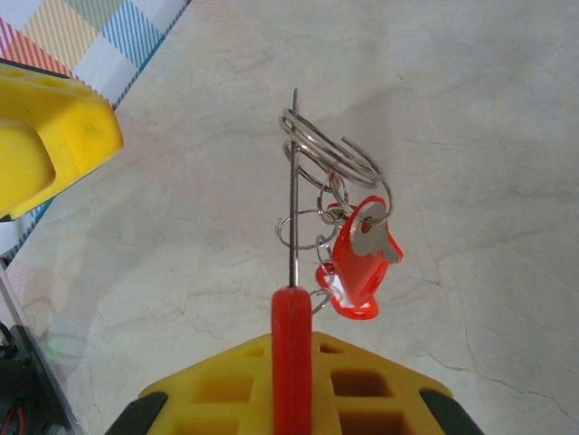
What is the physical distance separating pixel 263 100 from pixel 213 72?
140mm

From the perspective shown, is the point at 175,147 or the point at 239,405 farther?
the point at 175,147

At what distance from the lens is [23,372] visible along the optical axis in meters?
0.41

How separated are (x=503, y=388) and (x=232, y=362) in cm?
19.6

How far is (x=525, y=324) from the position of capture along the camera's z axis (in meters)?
0.21

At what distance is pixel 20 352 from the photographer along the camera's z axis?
453 mm

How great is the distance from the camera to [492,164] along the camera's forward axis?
25.6cm

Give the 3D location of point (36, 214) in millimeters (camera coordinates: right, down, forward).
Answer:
(-462, -8, 654)

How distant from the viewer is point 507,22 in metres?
0.30

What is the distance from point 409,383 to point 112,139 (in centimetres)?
11.4

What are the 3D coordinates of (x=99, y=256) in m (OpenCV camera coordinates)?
(-0.246, 0.049, 0.469)

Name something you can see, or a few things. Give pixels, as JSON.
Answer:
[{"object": "band", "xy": [336, 160]}]

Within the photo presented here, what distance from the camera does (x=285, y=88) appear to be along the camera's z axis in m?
0.42

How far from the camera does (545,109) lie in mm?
254

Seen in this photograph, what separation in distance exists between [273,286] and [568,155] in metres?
0.23

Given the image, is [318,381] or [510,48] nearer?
[318,381]

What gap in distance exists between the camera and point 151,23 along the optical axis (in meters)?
0.70

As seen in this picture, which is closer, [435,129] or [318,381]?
[318,381]
